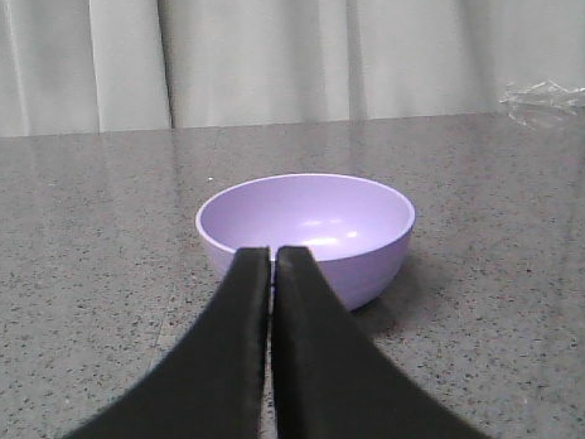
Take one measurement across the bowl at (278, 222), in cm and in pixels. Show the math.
Real span ≈ 13.2 cm
Edge pixels: (206, 202), (404, 257)
Apparent span = √((404 - 206)² + (257 - 202)²) = 205 px
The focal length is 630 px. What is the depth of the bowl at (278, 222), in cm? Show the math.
Depth = focal length · real span / apparent span = 630 · 13.2 / 205 = 40.6 cm
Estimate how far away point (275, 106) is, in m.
0.83
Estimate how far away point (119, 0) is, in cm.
77.3
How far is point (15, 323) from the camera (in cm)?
39.0
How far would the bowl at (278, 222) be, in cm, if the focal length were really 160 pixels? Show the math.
Depth = focal length · real span / apparent span = 160 · 13.2 / 205 = 10.3 cm
